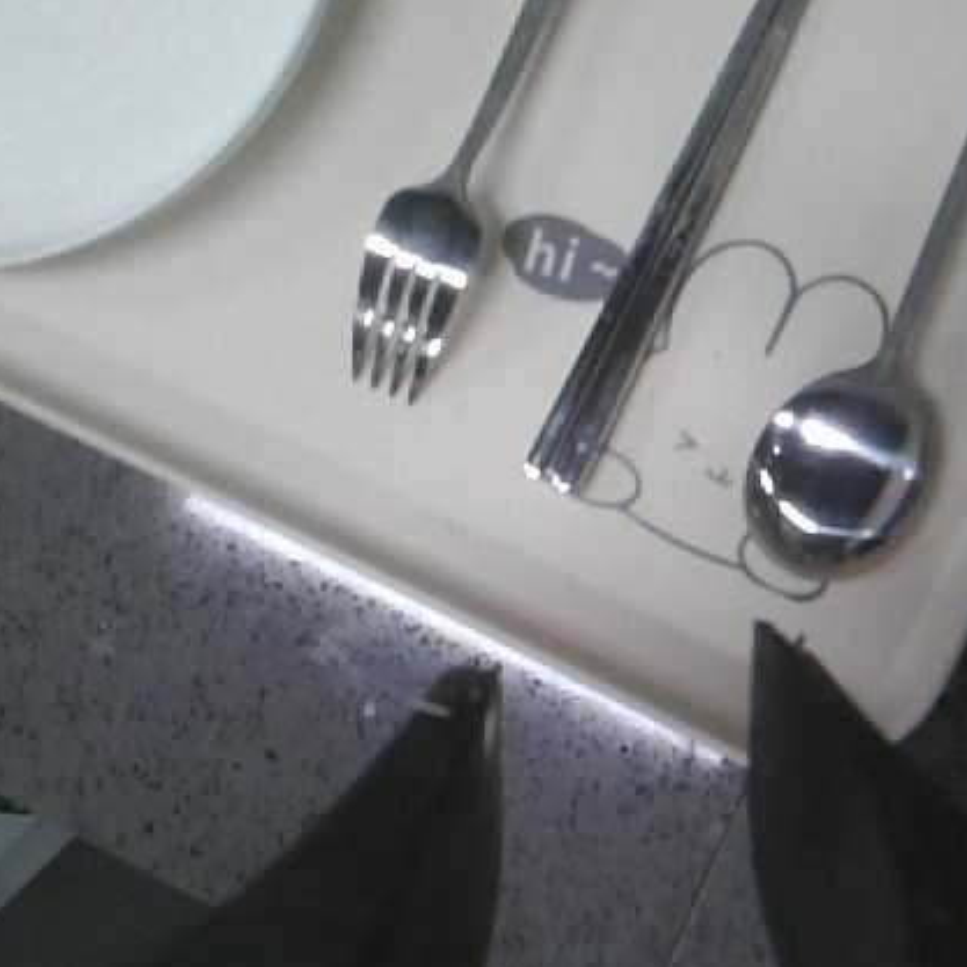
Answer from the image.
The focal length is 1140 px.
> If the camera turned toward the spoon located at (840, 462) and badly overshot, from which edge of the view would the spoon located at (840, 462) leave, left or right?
left
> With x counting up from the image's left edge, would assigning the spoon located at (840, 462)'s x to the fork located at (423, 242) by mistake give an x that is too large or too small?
too large
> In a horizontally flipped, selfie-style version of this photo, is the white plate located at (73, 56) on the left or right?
right
